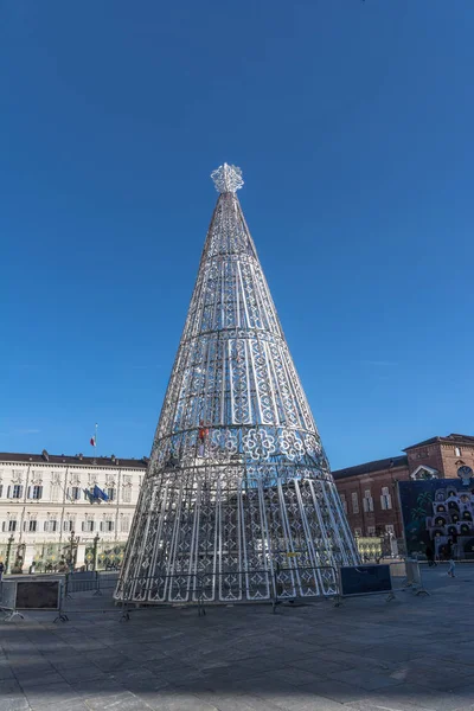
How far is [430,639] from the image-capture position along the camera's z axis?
26.8 feet

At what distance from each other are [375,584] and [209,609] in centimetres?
450

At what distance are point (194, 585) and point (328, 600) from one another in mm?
3656

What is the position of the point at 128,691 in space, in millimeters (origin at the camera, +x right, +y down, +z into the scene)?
(-1281, 3969, 5898)

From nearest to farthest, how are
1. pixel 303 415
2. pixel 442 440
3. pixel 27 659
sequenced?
pixel 27 659 < pixel 303 415 < pixel 442 440

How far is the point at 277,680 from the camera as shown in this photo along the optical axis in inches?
240

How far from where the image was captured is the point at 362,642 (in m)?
8.09

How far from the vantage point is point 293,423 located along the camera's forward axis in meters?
15.4

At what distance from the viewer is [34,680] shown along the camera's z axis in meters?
6.58

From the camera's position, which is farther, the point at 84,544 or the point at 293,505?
the point at 84,544

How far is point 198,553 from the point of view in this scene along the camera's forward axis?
13.5 meters

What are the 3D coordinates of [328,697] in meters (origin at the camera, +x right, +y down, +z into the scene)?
(0.99, 3.67, 5.36)

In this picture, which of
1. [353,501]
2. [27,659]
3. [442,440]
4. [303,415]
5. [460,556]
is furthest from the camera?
[353,501]

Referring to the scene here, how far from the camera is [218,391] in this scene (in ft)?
52.4

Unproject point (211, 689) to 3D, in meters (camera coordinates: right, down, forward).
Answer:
(-0.30, 3.92, 5.87)

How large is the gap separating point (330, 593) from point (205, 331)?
8.84m

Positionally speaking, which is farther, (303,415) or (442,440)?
(442,440)

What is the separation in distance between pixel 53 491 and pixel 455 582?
52032 mm

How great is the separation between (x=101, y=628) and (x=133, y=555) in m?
4.14

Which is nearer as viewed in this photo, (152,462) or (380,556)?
(152,462)

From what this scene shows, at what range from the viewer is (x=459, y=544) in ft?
109

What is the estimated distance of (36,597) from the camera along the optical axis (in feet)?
43.0

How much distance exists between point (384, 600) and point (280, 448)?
197 inches
